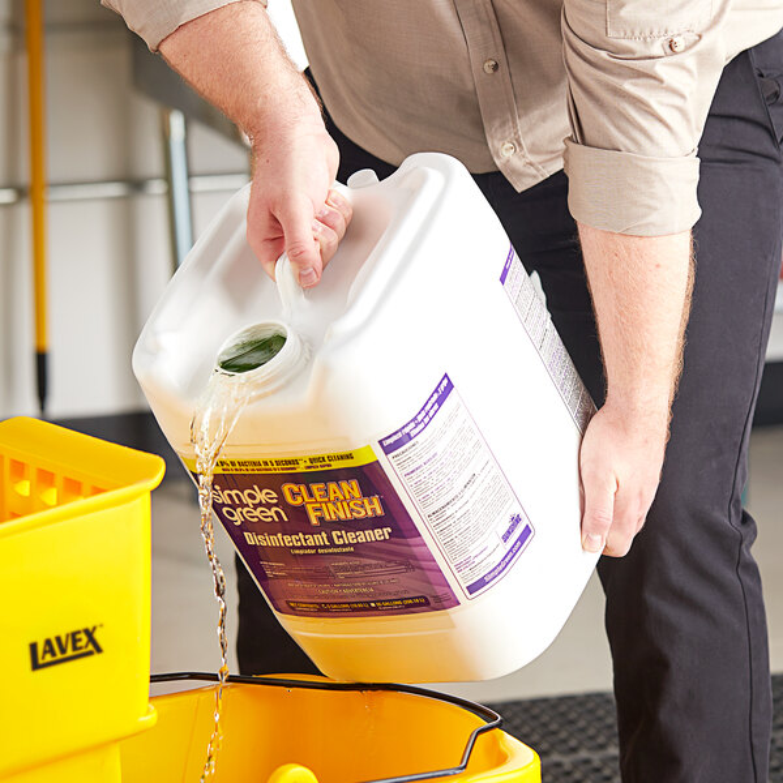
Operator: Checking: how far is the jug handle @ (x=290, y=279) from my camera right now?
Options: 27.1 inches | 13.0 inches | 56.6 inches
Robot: 56.6 inches
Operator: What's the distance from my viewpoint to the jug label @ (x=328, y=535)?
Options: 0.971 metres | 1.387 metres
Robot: 1.387 metres
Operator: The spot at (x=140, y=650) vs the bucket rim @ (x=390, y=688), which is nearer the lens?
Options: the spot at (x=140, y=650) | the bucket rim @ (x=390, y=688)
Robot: the spot at (x=140, y=650)
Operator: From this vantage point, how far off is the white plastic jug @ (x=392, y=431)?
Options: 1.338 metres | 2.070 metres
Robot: 1.338 metres
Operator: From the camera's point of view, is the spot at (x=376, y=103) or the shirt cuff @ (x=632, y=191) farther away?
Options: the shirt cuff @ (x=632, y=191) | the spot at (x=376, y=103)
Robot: the spot at (x=376, y=103)
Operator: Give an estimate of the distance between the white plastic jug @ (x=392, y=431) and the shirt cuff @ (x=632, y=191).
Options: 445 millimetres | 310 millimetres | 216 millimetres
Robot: 310 millimetres
